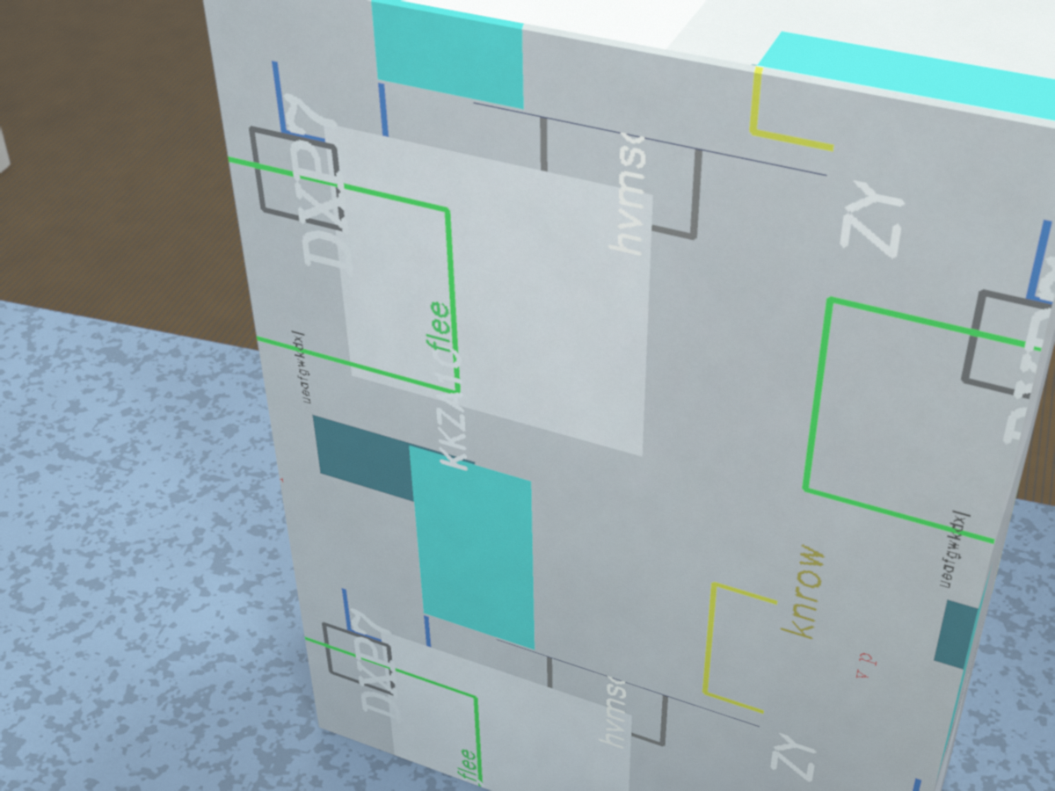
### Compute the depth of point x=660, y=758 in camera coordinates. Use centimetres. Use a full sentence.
The distance between the camera and point x=660, y=758 comes out to 36.9cm.

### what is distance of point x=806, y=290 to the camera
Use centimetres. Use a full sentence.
Measured from the camera, point x=806, y=290 is 27.2cm away.

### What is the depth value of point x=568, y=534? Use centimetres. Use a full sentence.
The distance between the camera and point x=568, y=534 comes out to 33.5cm.

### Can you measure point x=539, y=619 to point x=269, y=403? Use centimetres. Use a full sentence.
The actual distance between point x=539, y=619 and point x=269, y=403 is close to 8.0cm.

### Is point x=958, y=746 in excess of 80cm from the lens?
Nope

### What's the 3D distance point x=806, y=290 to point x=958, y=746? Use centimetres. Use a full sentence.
distance from point x=806, y=290 to point x=958, y=746 is roughly 19.7cm

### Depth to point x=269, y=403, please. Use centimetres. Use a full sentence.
In this image, the depth of point x=269, y=403 is roughly 35.2cm.

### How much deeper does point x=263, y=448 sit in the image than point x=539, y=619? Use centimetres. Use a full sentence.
Along the optical axis, point x=263, y=448 is offset behind point x=539, y=619 by 16.1cm.

